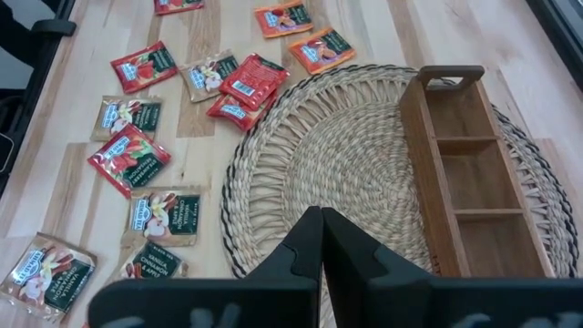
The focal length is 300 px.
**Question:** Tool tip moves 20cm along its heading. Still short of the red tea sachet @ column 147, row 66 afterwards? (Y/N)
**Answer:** Y

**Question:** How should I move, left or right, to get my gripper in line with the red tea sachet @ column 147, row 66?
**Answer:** My answer: left.

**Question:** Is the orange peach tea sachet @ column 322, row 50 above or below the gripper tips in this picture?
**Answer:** The orange peach tea sachet @ column 322, row 50 appears above the gripper tips in the picture.

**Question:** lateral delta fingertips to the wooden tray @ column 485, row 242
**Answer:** My estimate is 18.3cm to the right.

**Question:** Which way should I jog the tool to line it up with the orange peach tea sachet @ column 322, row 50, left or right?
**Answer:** My answer: right.

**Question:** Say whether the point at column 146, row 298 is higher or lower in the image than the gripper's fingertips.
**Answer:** In the image, the point at column 146, row 298 appears lower than the gripper's fingertips.

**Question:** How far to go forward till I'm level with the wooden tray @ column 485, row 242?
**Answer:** I'd say 15.5cm.

